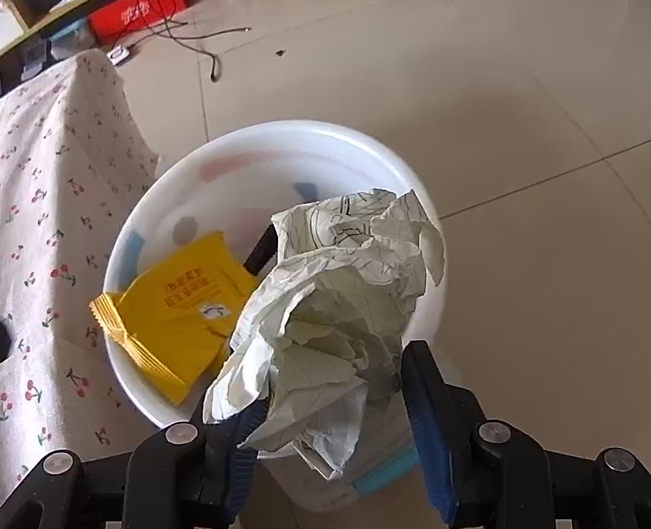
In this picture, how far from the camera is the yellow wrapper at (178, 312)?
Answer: 22.3 centimeters
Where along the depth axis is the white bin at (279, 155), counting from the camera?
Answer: 26.2 centimeters
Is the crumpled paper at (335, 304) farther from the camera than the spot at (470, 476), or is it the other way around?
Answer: the crumpled paper at (335, 304)
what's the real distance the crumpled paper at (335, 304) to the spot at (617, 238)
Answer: 55.6 centimeters
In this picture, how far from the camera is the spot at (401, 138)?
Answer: 62.7 centimeters
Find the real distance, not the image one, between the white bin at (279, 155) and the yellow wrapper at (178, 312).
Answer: 11.5 centimeters
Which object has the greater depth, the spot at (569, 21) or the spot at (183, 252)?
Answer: the spot at (569, 21)
